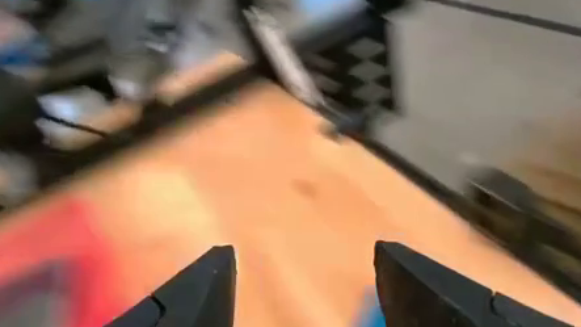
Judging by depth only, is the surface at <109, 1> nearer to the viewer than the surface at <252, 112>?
No
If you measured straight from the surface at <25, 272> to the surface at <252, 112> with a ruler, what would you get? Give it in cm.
35.6cm
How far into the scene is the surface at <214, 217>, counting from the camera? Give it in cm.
47.1cm
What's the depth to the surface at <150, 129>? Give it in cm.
63.0cm
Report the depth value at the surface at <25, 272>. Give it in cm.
44.6cm
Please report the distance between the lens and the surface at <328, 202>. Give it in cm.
44.2cm
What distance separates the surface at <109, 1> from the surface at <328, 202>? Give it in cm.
86.4cm
